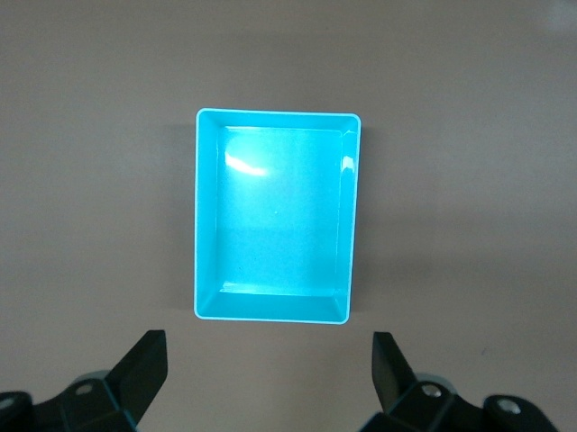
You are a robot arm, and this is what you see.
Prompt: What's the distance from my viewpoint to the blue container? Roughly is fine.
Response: about 63 cm

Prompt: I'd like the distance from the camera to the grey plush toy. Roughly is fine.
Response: I can't see the grey plush toy here.

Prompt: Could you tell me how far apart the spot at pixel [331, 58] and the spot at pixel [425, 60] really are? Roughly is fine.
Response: about 16 cm

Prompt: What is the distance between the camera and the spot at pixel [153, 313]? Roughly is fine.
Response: about 64 cm

